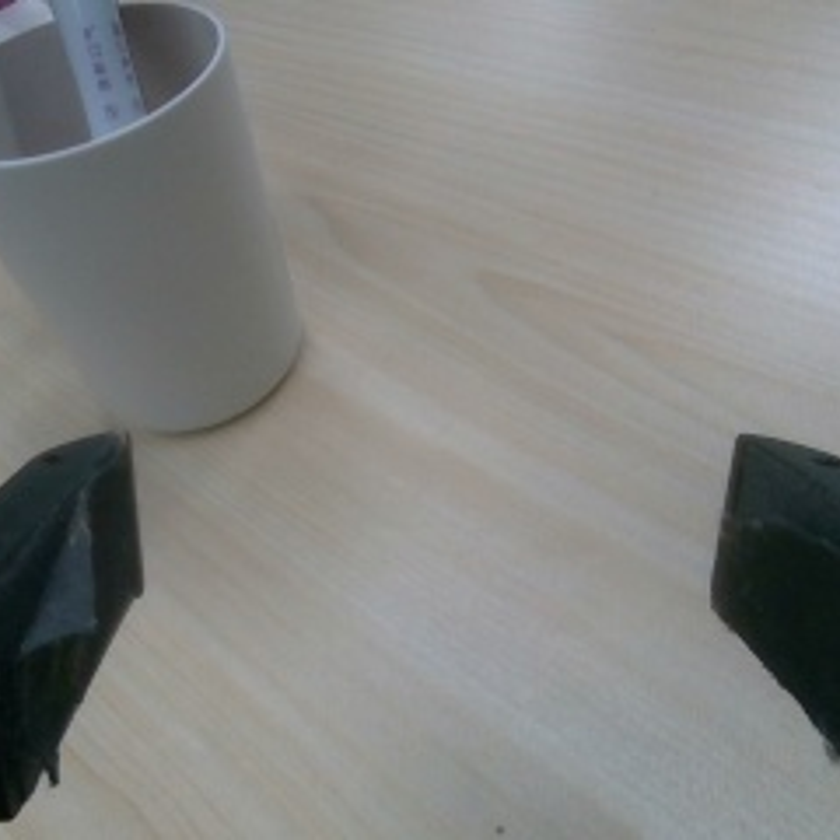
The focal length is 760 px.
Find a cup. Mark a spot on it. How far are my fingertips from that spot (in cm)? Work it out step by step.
Where the fingertips would meet: at (415, 464), depth ≈ 11.2 cm
Cup: at (124, 225), depth ≈ 17.4 cm
Forward = object depth − fingertip depth = 17.4 − 11.2 = 6.2 cm
Right of the fingertips ≈ -6.2 cm
Down from the fingertips ≈ -5.1 cm
Straight-line distance = √(forward² + right² + down²) = √(6.2² + (-6.2)² + (-5.1)²) = 10.1 cm
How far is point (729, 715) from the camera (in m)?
0.158
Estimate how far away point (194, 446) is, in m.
0.230
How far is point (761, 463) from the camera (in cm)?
8.8
